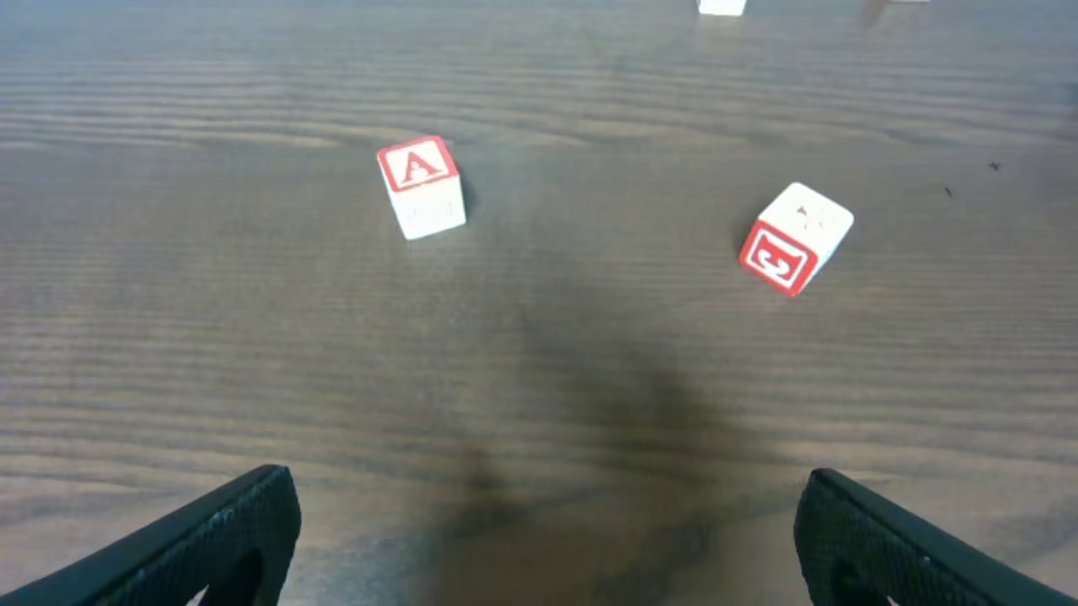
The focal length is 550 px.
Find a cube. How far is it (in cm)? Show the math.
Location: (802, 226)
Edges: (765, 278), (823, 195)
Size in pixels = √((823 - 765)² + (278 - 195)²) = 101 px
Actual size ≈ 4.1 cm
Depth = focal length × actual size / size in pixels = 550 × 4.1 / 101 = 22.3 cm
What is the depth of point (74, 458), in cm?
19.5
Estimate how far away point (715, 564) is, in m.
0.179
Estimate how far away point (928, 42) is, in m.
0.353
